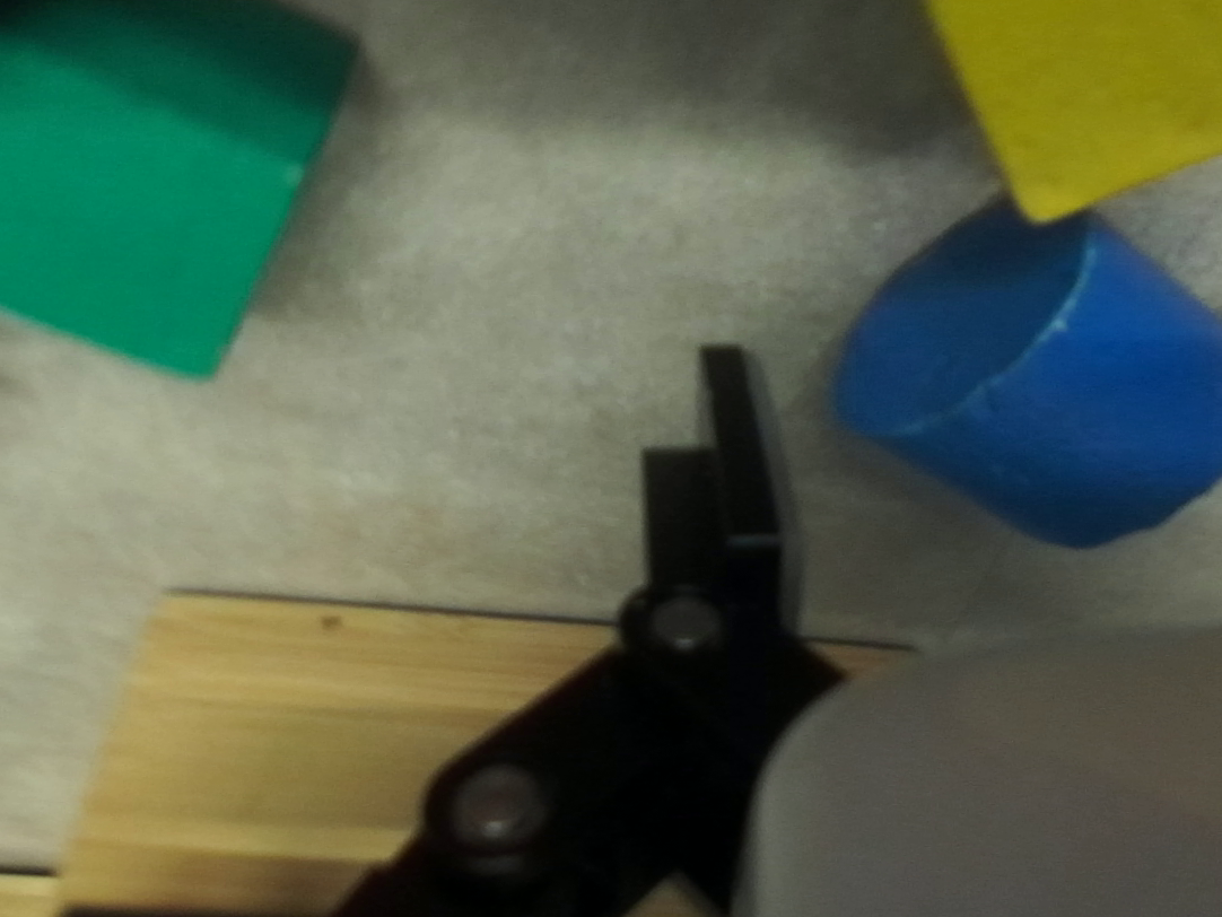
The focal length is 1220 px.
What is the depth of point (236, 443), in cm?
20.8
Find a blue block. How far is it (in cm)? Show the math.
Location: (1048, 376)
Edge pixels: (899, 273), (1214, 483)
Span in pixels = sqrt((1214 - 899)^2 + (483 - 273)^2) = 379 px
Physical span ≈ 5.0 cm
Distance = focal length * physical span / span in pixels = 1220 * 5.0 / 379 = 16.1 cm
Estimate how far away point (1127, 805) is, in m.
0.071
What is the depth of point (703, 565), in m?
0.118
